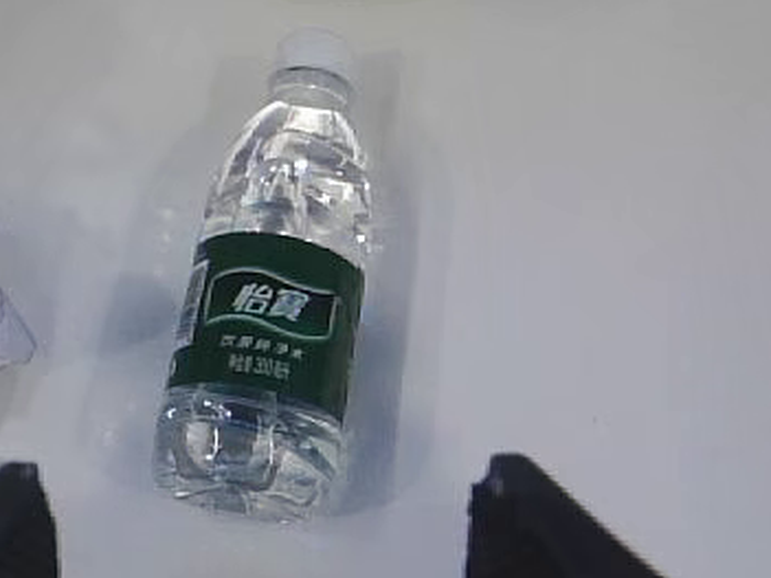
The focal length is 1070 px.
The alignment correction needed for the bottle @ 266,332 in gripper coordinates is 0.8 centimeters right and 8.6 centimeters down.
